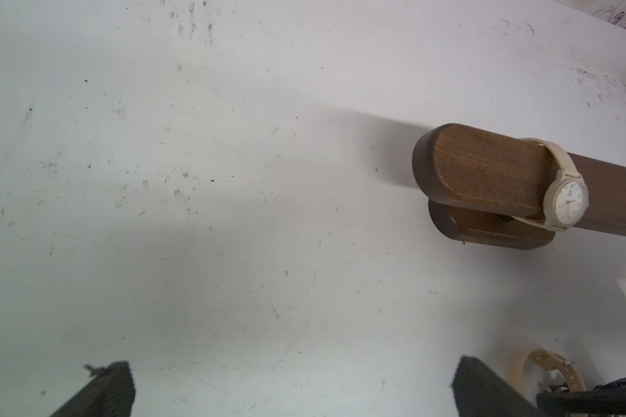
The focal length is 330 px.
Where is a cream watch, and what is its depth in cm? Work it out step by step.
Pixel: (567, 193)
Endpoints: (549, 229), (560, 146)
Apparent size = sqrt((560 - 549)**2 + (229 - 146)**2) = 84 px
Actual size ~ 5.6 cm
Distance = focal length * actual size / apparent size = 330 * 5.6 / 84 = 22.0 cm
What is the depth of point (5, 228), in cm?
19.2
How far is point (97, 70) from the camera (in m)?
0.25
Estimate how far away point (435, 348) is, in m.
0.25
